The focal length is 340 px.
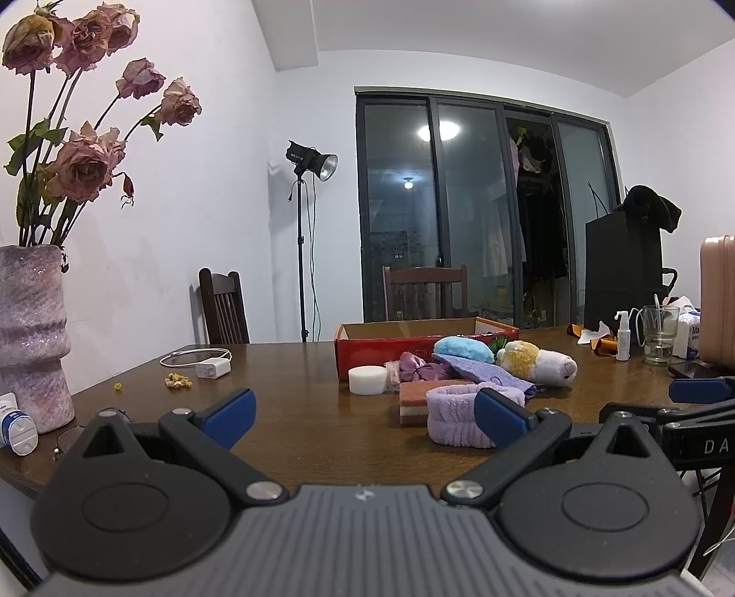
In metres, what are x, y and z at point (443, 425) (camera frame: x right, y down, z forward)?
(0.075, 0.115, 0.317)

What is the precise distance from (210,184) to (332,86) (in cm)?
156.1

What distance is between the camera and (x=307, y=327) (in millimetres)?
2199

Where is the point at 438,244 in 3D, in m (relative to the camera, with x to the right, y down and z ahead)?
(0.508, -0.452, 2.380)

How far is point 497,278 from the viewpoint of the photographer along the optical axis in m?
2.428

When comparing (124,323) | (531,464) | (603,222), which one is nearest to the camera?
(531,464)

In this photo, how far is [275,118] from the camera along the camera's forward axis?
2.124 m

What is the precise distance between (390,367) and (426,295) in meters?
1.246

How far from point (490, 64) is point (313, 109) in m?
1.513

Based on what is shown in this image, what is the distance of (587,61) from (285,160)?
8.839 feet

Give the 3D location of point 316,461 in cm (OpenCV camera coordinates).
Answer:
(-4.7, 14.6, 30.1)

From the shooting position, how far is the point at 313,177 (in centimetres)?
215.3

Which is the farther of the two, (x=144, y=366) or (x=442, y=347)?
(x=144, y=366)

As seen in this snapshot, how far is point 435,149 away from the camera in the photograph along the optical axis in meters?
2.298

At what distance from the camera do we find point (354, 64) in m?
2.127

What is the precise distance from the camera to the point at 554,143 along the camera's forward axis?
234.0cm

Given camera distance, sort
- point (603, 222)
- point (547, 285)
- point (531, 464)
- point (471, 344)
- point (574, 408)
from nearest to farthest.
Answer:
point (531, 464) < point (574, 408) < point (471, 344) < point (603, 222) < point (547, 285)

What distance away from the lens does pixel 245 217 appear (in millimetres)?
1616

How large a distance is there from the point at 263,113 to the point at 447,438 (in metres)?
2.158

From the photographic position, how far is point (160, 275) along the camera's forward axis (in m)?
0.804

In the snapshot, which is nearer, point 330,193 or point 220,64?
point 220,64

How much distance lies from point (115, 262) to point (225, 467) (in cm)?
74.3

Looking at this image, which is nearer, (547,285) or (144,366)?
(144,366)
